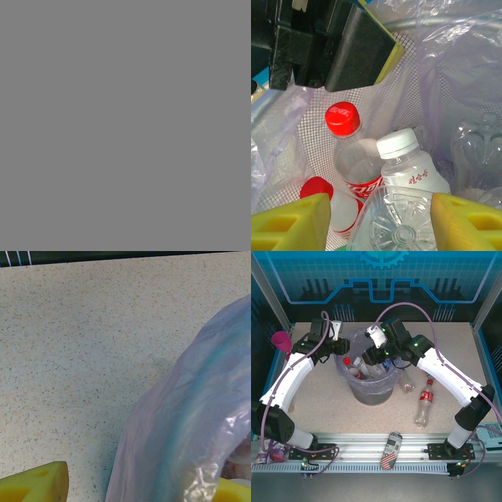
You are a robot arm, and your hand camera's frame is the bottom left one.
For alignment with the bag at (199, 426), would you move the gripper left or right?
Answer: right
